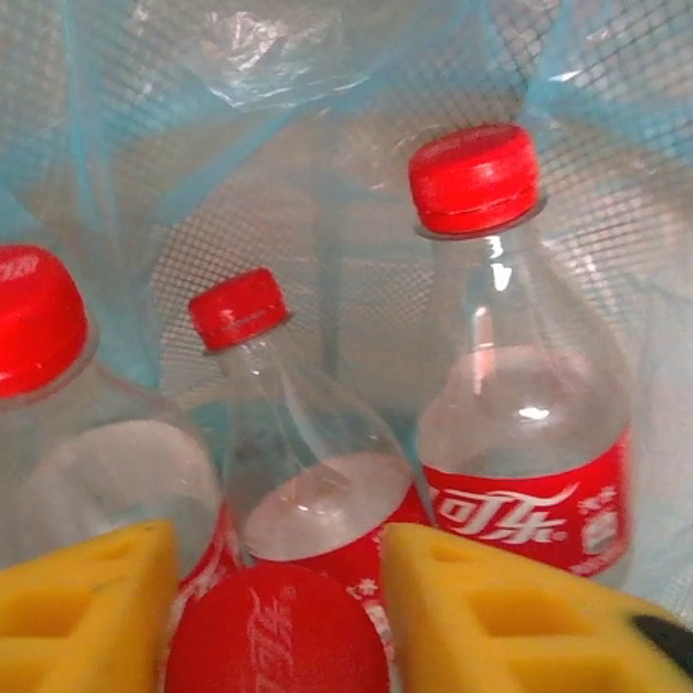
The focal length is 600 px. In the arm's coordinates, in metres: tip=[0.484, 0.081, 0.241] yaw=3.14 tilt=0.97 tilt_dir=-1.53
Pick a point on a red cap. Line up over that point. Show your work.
Red cap: at (274, 651)
Going straight down, the gripper lands at: (277, 551)
Offset right in the picture: about 0.000 m
Offset up in the picture: about -0.014 m
Picture right, in the arm's axes = (cos(yaw), sin(yaw)) = (cos(3.14), sin(3.14)) = (-1.000, 0.002)
Picture up, in the arm's axes = (-sin(yaw), cos(yaw)) = (-0.002, -1.000)
Move = offset right * picture right + offset up * picture up = 0.000 * (-1.000, 0.002) + (-0.014) * (-0.002, -1.000) = (0.000, 0.014) m
Goal = tip + move = (0.484, 0.081) + (0.000, 0.014) = (0.484, 0.095) m
Length of the move = sqrt(0.000^2 + 0.014^2) = 0.014 m
Lined up already (within 0.02 m)? 0.014 < 0.02, so yes
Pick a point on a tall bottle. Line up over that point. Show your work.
Tall bottle: at (530, 451)
Going straight down, the gripper lands at: (277, 551)
Offset right in the picture: about 0.064 m
Offset up in the picture: about 0.033 m
Picture right, in the arm's axes = (cos(yaw), sin(yaw)) = (cos(3.14), sin(3.14)) = (-1.000, 0.002)
Picture up, in the arm's axes = (-sin(yaw), cos(yaw)) = (-0.002, -1.000)
Move = offset right * picture right + offset up * picture up = 0.064 * (-1.000, 0.002) + 0.033 * (-0.002, -1.000) = (-0.064, -0.033) m
Goal = tip + move = (0.484, 0.081) + (-0.064, -0.033) = (0.420, 0.048) m
Length of the move = sqrt((-0.064)^2 + (-0.033)^2) = 0.072 m
Lined up already (within 0.02 m)? 0.072 >= 0.02, so no
